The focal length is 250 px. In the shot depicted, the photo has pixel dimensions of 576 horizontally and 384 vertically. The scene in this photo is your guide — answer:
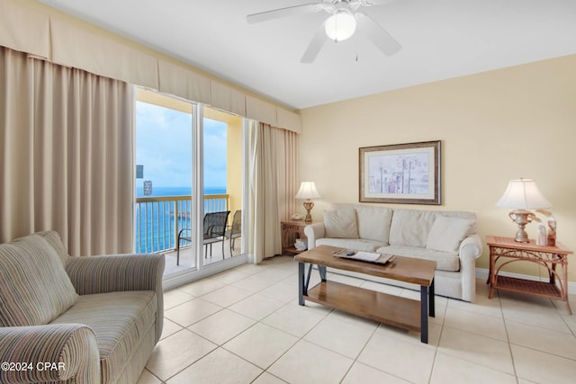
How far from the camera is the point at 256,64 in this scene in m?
2.94

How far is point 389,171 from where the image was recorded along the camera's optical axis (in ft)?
12.3

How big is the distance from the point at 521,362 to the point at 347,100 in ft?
12.0

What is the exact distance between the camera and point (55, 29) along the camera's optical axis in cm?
189

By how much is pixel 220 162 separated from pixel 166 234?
1436 mm

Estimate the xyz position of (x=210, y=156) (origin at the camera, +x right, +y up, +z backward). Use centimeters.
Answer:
(-111, 50, -360)

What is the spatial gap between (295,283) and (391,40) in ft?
8.56

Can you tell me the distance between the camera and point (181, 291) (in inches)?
110

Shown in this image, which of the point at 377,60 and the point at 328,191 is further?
the point at 328,191

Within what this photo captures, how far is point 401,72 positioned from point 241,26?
2.04 meters

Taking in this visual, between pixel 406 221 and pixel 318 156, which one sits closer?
pixel 406 221

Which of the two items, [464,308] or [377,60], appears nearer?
[464,308]

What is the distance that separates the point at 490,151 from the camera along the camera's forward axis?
311 cm

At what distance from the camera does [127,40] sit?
2404 mm

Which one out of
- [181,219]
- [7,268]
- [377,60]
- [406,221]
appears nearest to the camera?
[7,268]

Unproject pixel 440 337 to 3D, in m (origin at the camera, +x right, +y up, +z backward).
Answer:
(1.18, -1.13, -1.96)

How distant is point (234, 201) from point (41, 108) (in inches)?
134

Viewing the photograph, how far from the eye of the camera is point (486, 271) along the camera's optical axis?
123 inches

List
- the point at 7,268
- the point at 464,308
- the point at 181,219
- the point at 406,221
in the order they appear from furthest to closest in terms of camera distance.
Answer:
the point at 181,219
the point at 406,221
the point at 464,308
the point at 7,268

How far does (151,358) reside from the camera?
1724 millimetres

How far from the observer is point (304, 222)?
4098 mm

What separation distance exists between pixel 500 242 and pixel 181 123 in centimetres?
400

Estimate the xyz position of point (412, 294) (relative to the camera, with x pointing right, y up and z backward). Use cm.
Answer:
(134, -110, -272)
